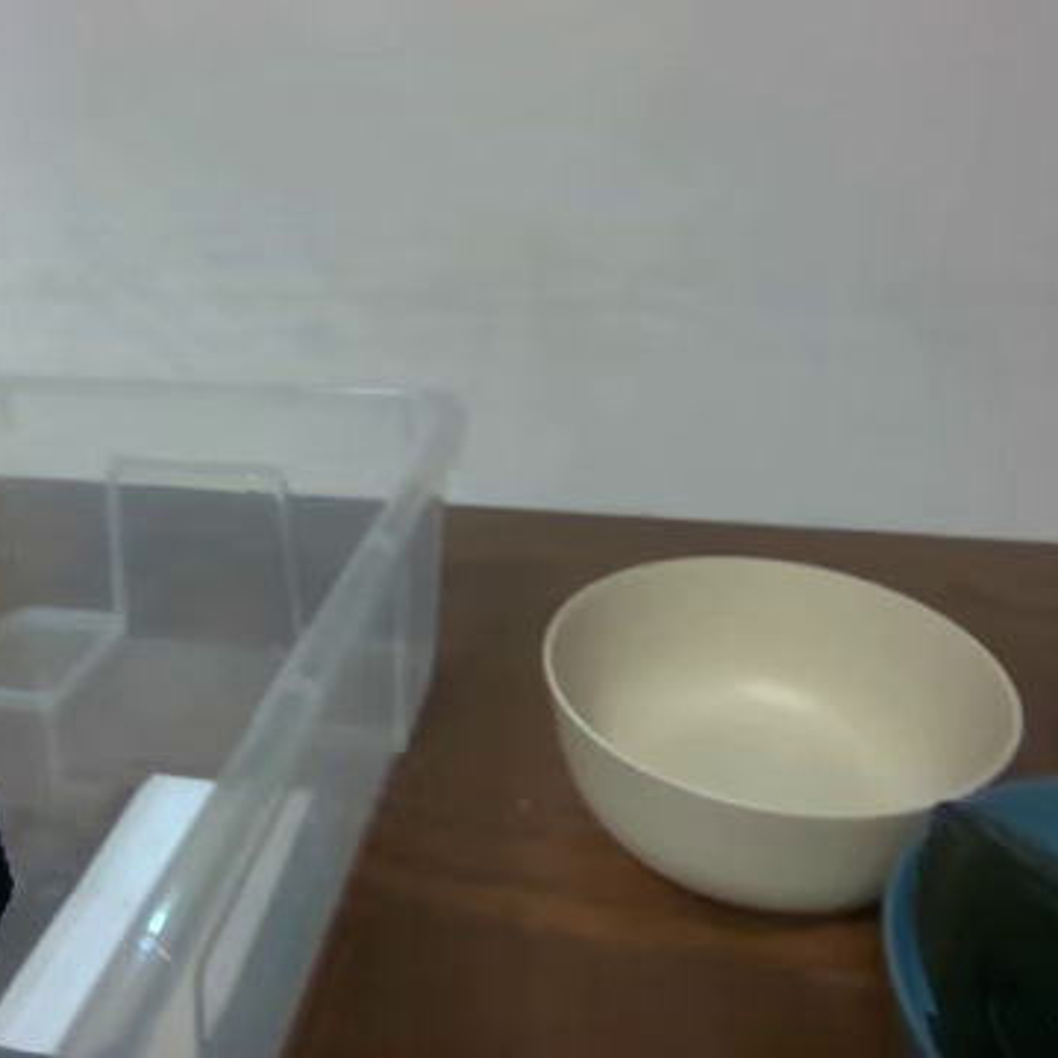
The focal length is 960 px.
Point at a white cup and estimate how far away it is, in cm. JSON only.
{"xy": [789, 706], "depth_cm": 41.9}
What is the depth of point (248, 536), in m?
0.47
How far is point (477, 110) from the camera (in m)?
0.54
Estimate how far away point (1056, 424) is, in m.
0.54
